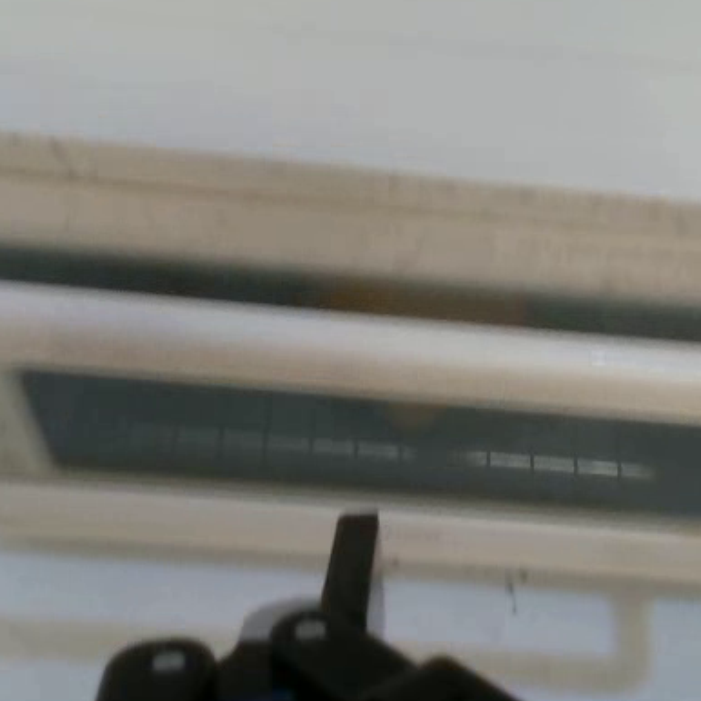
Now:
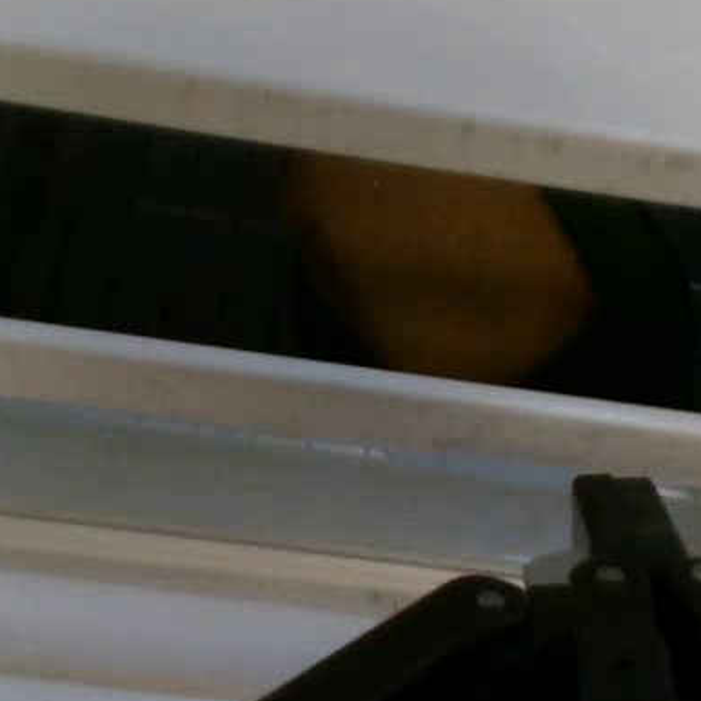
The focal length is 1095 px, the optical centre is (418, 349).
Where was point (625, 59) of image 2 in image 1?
[491, 133]
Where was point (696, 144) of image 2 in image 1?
[535, 182]
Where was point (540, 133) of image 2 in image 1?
[438, 181]
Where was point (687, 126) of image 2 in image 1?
[529, 171]
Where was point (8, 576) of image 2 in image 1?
[77, 560]
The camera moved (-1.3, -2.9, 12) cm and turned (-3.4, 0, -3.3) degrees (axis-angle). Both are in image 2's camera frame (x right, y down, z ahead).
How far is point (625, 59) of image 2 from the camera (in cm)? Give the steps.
In image 1: (491, 133)
Lens distortion: small
With the camera's turn undone = (491, 133) rotated by (3.4, 0, 3.3) degrees = (506, 69)
Shift in x = 506 - 625 = -119 px
Pixels from centre = 506 - 418 = 88 px
Depth = (focal length * move right - pixels from centre * move ahead) / shift = (1095 * (-1.3) - 88 * 12) / (-119) = (-1423.5 - 1056) / (-119) = -2479.5 / (-119) = 20.8 cm
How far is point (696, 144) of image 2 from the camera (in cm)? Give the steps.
In image 1: (535, 182)
Lens distortion: small
With the camera's turn undone = (535, 182) rotated by (3.4, 0, 3.3) degrees = (548, 122)
Shift in x = 548 - 696 = -148 px
Pixels from centre = 548 - 418 = 130 px
Depth = (focal length * move right - pixels from centre * move ahead) / shift = (1095 * (-1.3) - 130 * 12) / (-148) = (-1423.5 - 1560) / (-148) = -2983.5 / (-148) = 20.2 cm
